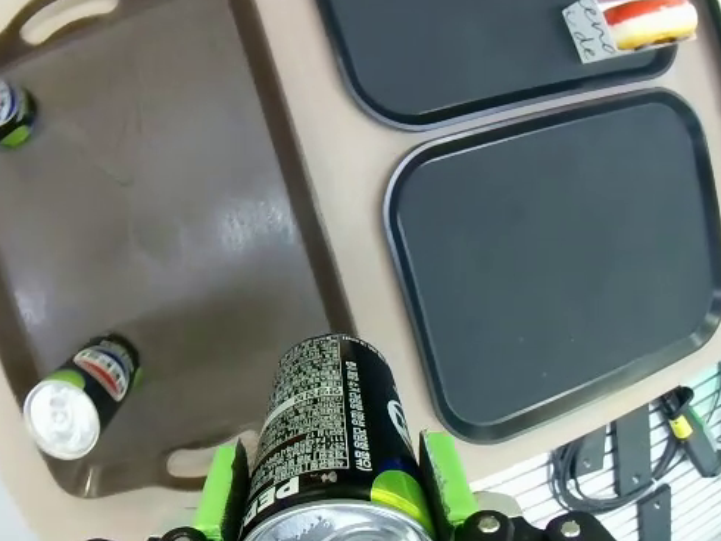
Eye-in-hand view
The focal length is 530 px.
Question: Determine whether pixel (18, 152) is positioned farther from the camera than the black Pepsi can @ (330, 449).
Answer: yes

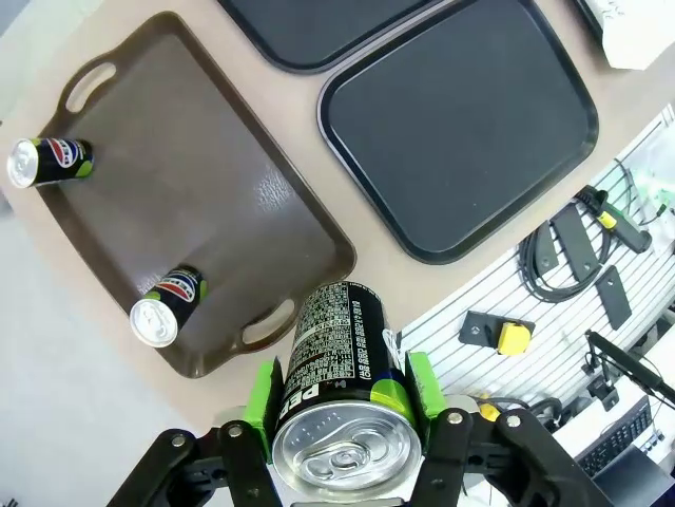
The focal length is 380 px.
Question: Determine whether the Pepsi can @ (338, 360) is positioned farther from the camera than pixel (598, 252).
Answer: no

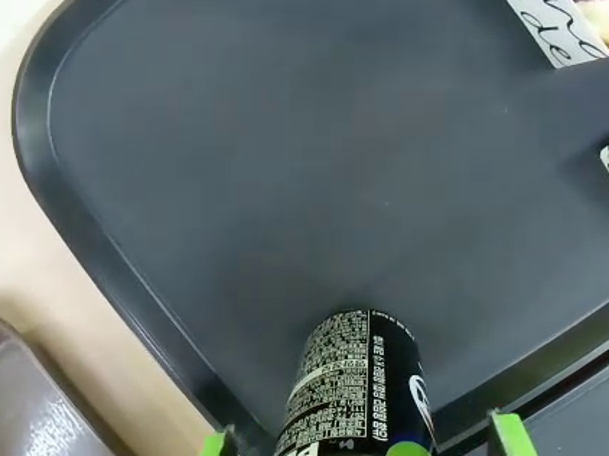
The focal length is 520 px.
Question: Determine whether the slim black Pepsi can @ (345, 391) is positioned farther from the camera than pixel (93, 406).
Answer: no

